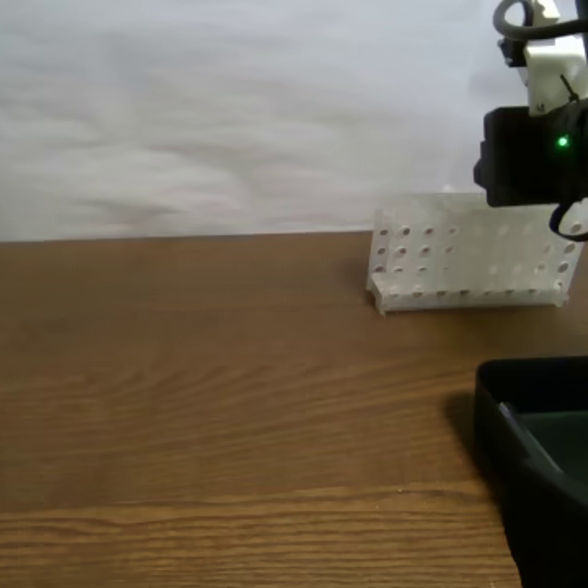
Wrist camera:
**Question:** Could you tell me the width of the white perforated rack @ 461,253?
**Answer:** about 0.103 m

